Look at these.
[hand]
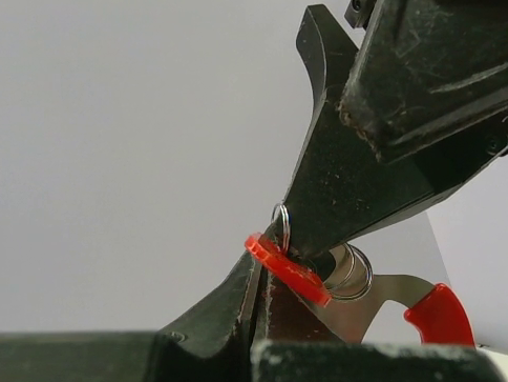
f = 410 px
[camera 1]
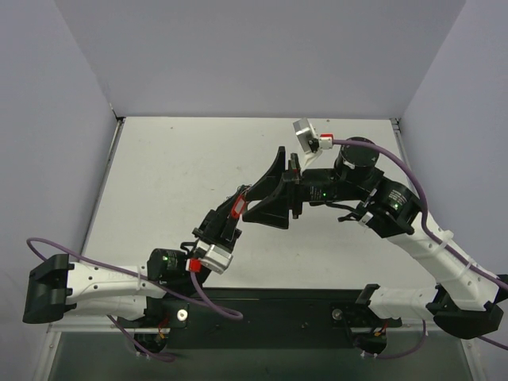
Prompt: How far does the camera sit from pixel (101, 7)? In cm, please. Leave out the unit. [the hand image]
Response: 67.8

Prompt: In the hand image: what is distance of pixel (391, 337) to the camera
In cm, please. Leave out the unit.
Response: 88.5

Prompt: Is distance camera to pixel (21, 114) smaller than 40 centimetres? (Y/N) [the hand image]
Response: N

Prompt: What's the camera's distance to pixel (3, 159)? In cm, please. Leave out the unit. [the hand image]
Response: 61.2

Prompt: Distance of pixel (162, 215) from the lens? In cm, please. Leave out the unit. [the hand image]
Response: 70.3

